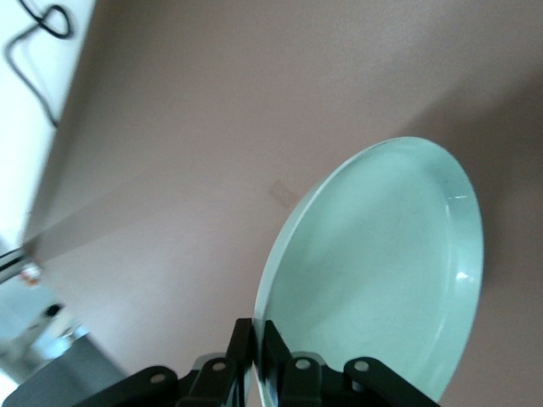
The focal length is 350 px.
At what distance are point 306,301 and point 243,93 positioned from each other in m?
0.23

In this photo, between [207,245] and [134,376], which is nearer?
[134,376]

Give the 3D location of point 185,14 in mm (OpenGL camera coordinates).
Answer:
(-79, 174, -319)

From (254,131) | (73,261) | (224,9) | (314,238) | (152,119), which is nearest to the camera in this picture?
(314,238)

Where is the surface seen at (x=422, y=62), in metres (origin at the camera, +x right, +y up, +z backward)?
(0.111, 0.104, -0.251)

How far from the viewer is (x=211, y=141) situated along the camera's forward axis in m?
0.37

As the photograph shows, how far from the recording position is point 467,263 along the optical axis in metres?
0.23

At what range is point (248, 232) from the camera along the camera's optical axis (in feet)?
1.35

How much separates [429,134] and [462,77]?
0.05m

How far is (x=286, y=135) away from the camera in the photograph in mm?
329

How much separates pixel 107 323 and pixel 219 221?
0.46m

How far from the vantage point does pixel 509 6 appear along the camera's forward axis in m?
0.22

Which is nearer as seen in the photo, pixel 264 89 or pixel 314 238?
pixel 314 238

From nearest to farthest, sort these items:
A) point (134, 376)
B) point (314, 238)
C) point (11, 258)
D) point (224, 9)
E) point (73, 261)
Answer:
1. point (134, 376)
2. point (314, 238)
3. point (224, 9)
4. point (73, 261)
5. point (11, 258)

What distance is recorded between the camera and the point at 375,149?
0.17 meters

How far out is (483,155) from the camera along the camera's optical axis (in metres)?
0.26

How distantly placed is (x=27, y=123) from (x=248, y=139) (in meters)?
0.38

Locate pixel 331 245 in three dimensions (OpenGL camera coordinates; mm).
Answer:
(30, -21, -170)

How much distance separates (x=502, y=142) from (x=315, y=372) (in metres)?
0.24

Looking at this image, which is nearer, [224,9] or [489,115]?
[489,115]

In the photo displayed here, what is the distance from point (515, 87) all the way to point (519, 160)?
0.05m

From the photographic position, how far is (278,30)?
0.943 feet

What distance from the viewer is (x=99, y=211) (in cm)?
53.3
